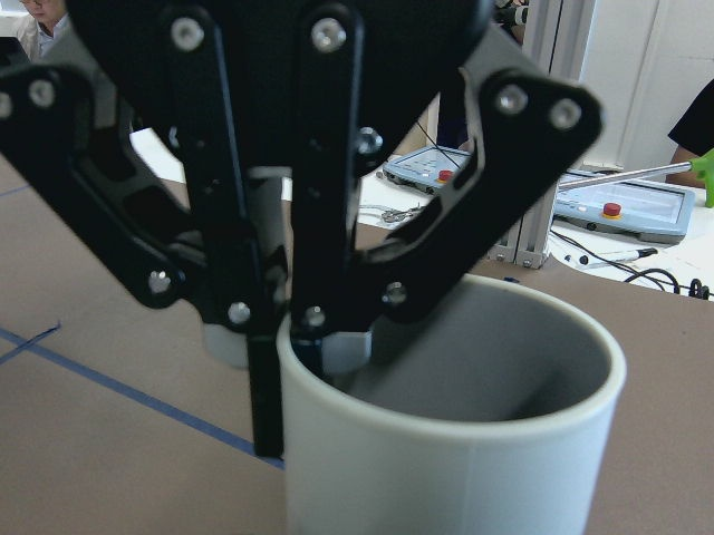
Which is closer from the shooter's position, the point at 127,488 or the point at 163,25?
the point at 163,25

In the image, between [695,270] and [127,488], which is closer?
[127,488]

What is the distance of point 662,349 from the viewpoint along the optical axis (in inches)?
20.01

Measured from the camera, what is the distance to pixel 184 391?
0.456 meters

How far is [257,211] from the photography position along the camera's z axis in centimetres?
11.8

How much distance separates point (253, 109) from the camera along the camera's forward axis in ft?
0.340

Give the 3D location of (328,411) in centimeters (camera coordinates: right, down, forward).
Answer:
(-0.6, 3.1, 11.0)

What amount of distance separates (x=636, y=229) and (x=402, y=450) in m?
0.940

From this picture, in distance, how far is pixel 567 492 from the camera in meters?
0.113

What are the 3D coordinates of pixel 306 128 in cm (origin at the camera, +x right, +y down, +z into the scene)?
(-1.0, -2.7, 10.2)

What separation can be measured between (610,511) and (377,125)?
0.365 m

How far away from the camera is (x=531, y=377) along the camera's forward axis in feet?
0.515

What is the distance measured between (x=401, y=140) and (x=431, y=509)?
3.04 inches

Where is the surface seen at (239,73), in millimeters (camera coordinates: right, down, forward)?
(-23, -37, 99)

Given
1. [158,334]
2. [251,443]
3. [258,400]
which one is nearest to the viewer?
[258,400]

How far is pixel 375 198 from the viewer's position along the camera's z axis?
1084 millimetres

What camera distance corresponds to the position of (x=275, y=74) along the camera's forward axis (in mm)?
100

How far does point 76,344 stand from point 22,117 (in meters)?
0.472

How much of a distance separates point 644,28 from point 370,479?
95.63 inches

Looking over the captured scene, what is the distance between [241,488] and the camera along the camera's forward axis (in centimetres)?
37.1

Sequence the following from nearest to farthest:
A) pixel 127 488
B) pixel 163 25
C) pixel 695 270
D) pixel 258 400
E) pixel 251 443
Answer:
pixel 163 25 < pixel 258 400 < pixel 127 488 < pixel 251 443 < pixel 695 270

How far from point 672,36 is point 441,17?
241.5 cm

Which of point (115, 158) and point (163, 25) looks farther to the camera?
point (115, 158)
